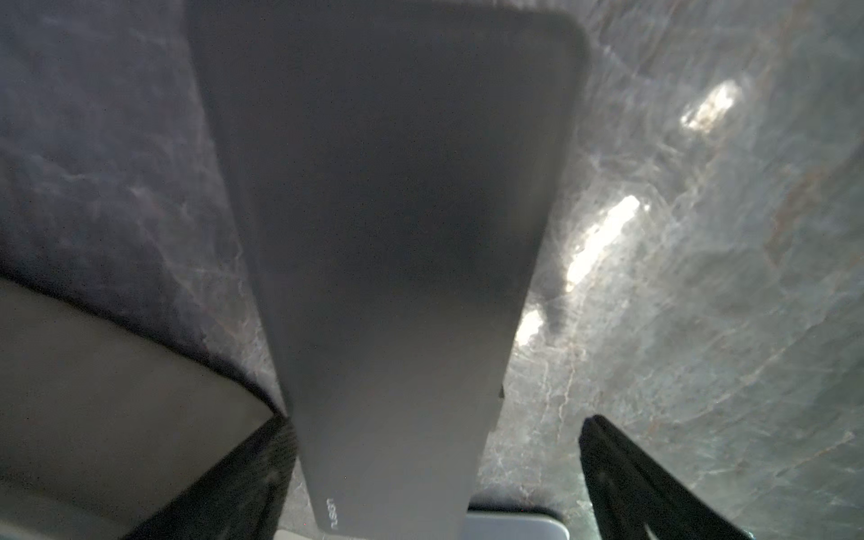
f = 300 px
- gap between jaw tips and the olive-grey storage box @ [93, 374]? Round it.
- 11 centimeters
